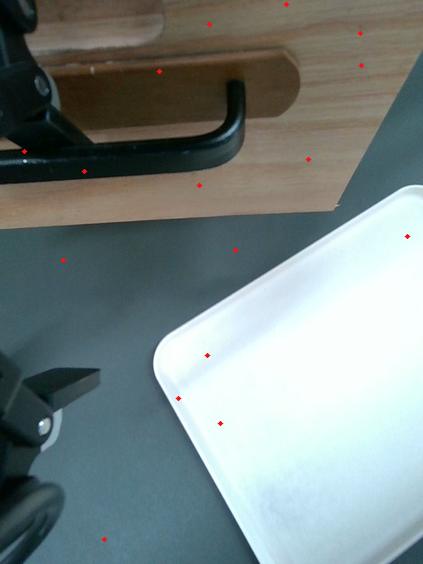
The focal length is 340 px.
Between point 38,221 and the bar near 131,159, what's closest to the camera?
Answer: bar near 131,159
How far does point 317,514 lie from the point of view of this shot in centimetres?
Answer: 31
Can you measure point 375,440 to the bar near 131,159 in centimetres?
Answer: 34
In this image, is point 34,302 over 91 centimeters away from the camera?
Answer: no
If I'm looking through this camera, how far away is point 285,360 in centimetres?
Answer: 35
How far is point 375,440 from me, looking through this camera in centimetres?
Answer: 32
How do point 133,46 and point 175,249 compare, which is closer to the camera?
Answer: point 133,46
